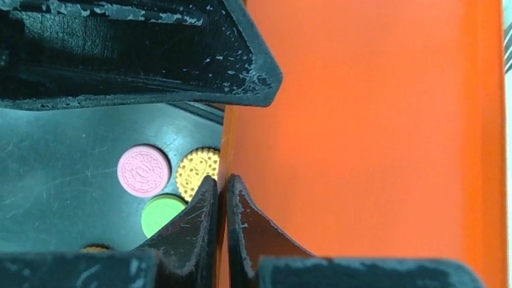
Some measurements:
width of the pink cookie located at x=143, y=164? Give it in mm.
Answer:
My estimate is 46 millimeters.
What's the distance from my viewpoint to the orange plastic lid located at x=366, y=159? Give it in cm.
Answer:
That's 19.6 centimeters.
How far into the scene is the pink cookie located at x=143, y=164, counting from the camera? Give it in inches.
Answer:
About 12.1 inches.
